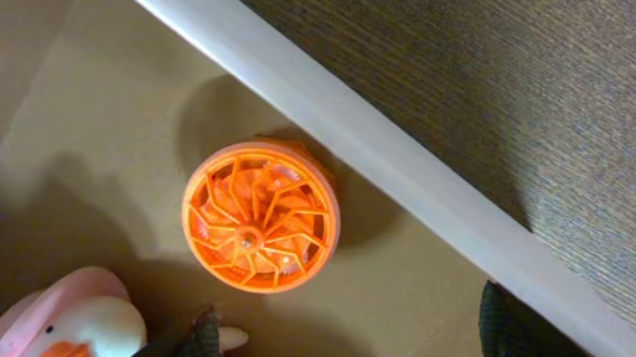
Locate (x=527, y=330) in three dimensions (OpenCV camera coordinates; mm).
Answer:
(38, 27, 71)

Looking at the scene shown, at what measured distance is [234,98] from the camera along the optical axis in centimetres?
14.5

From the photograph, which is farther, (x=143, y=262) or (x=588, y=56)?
(x=143, y=262)

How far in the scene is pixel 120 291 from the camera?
157 millimetres

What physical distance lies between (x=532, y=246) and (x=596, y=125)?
0.048 meters

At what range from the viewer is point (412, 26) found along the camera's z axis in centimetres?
13.5

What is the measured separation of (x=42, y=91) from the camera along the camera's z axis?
0.150m

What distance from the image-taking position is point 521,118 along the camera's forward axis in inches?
5.50

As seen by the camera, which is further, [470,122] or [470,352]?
[470,352]

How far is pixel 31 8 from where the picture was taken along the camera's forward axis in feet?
0.462

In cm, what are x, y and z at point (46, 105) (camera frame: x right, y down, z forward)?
(-10.2, -2.7, 15.2)

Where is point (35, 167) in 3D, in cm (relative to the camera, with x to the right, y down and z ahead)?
(-11.0, -0.4, 15.9)

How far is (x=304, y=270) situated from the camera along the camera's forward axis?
0.133 meters

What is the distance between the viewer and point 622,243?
0.149m

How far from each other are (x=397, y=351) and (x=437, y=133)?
93mm

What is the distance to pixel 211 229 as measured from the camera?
0.134m

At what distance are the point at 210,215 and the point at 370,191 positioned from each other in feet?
0.190

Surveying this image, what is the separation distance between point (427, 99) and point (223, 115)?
0.073m

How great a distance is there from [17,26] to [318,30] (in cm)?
10.6

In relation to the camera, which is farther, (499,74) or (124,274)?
(124,274)

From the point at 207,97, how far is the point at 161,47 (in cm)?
2.3
